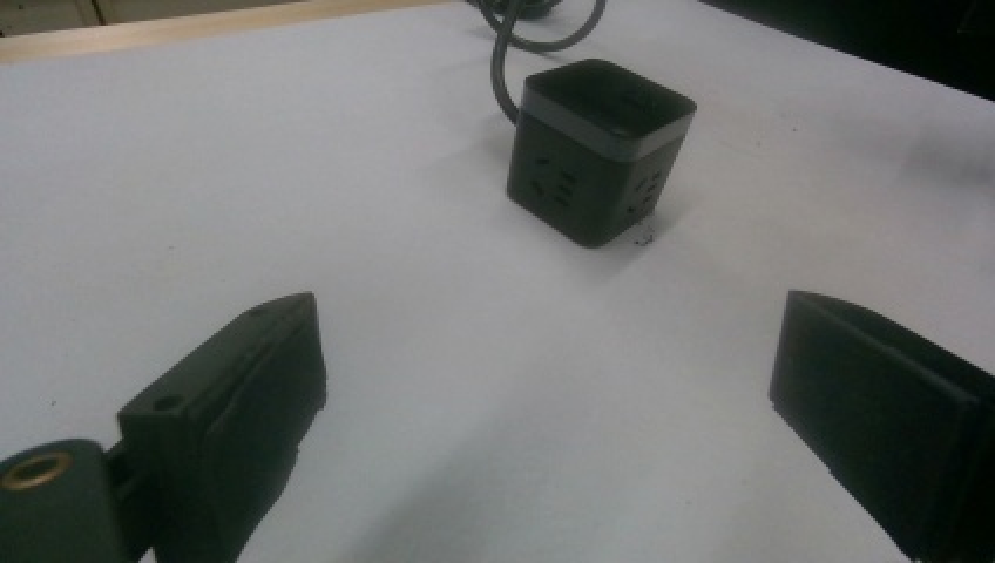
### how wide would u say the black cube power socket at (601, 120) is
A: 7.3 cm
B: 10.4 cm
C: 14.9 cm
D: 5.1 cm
A

